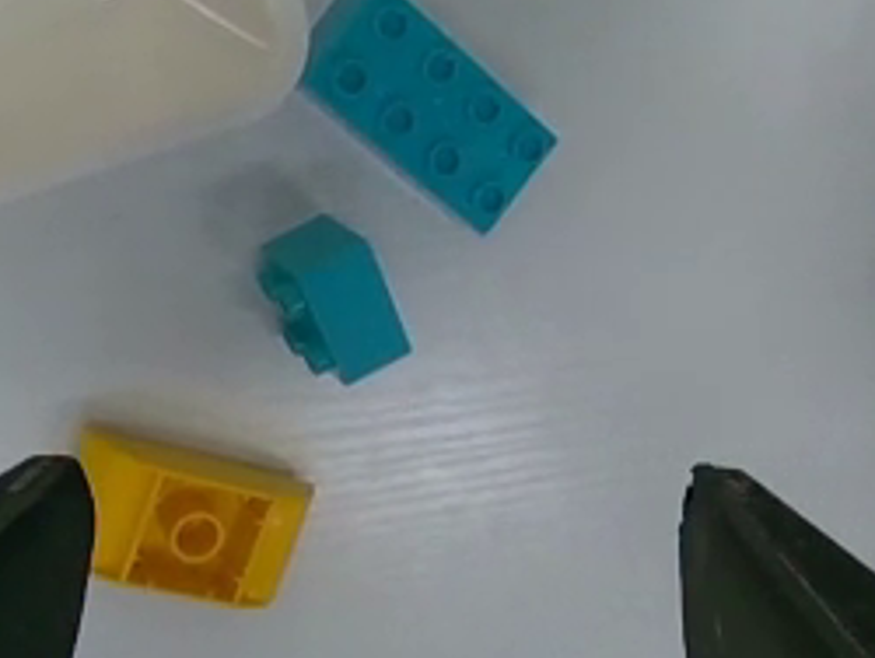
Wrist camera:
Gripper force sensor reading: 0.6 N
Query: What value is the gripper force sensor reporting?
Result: The gripper force sensor is reporting 0.6 N.
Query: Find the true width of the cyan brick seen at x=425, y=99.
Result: 32 mm.
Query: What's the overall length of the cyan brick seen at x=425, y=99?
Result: 65 mm.
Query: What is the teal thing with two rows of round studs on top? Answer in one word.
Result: Brick
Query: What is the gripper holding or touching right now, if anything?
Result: Nothing that can be seen
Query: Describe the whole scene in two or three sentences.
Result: Two teal toy bricks and one yellow toy brick lie on a pale, smooth surface. Part of a whitish, translucent object with a rounded corner shows at the top left. Dark gripper fingers are visible at the lower left and lower right edges.
